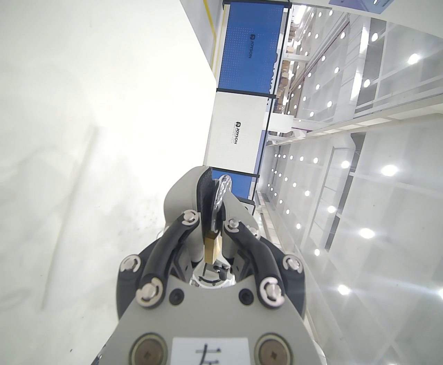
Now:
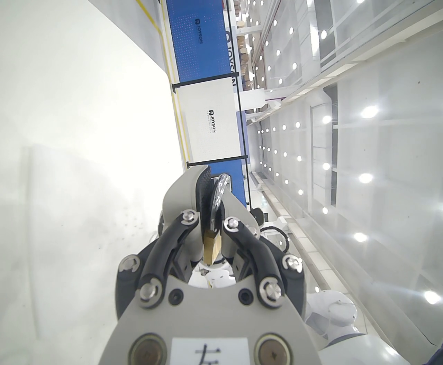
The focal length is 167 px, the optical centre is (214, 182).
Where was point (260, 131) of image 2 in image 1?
[277, 155]
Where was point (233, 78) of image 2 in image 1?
[269, 99]
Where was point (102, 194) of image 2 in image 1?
[136, 183]
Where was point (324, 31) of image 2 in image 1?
[368, 80]
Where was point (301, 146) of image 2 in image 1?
[313, 182]
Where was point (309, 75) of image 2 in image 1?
[340, 117]
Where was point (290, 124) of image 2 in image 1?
[308, 157]
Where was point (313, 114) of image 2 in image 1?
[333, 155]
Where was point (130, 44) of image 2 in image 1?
[198, 49]
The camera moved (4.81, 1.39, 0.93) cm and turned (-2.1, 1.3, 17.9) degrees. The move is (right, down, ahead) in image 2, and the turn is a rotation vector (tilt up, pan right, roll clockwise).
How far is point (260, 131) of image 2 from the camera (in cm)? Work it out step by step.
Match in image 1: (277, 155)
Lens distortion: small
Without the rotation = (277, 155) rotated by (2.1, -1.3, -17.9) degrees = (261, 131)
Parallax in x = 261 − 260 = 1 px, too small to triangulate
Depth ≈ 680.9 cm
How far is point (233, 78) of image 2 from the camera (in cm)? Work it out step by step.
Match in image 1: (269, 99)
Lens distortion: small
Without the rotation = (269, 99) rotated by (2.1, -1.3, -17.9) degrees = (237, 79)
Parallax in x = 237 − 233 = 4 px, too small to triangulate
Depth ≈ 257.1 cm
